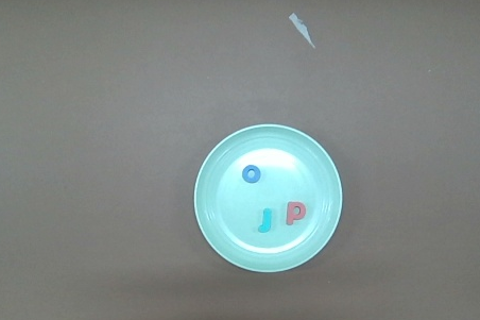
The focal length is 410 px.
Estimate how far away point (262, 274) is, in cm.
58.5
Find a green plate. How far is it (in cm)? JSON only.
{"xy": [233, 228], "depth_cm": 57.3}
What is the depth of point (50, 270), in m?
0.590
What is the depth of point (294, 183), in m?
0.568
